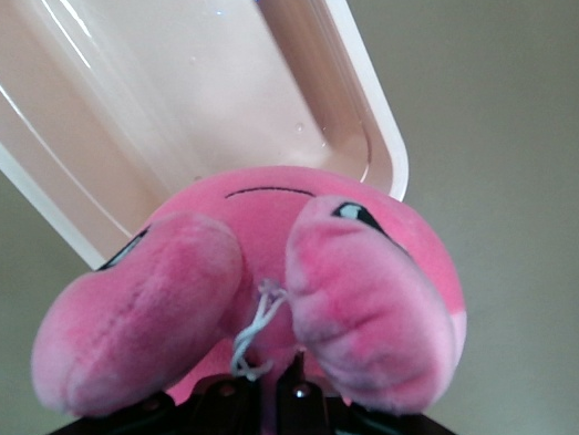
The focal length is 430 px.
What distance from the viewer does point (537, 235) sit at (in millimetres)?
523

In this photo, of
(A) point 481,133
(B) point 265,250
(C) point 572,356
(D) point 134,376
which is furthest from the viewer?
(C) point 572,356

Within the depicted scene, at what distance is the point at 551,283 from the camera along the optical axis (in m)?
0.563

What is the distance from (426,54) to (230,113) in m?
0.199

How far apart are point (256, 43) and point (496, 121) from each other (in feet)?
0.874

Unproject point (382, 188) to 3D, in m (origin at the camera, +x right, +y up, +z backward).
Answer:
(0.071, 0.022, -0.324)

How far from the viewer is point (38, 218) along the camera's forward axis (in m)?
0.437

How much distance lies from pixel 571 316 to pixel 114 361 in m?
0.676

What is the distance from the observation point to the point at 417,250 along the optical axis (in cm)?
13.8

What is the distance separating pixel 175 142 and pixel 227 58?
9.4cm

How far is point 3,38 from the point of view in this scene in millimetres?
325

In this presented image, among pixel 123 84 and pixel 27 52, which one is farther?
pixel 123 84

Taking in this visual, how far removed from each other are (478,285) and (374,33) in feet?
1.132

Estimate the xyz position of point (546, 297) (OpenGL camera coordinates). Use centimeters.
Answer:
(35.1, -10.9, -57.2)

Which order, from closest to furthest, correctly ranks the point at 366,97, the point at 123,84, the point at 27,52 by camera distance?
1. the point at 366,97
2. the point at 27,52
3. the point at 123,84

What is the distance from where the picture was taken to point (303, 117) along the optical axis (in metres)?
0.419

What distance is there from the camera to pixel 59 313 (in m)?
0.100

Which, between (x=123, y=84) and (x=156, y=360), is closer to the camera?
(x=156, y=360)

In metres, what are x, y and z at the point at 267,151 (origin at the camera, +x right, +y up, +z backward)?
(-0.022, 0.067, -0.429)

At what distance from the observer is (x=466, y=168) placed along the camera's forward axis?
47.0 cm

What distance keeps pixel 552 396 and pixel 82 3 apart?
0.817 meters

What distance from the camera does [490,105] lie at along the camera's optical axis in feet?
1.440

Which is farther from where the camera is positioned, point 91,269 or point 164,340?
point 91,269
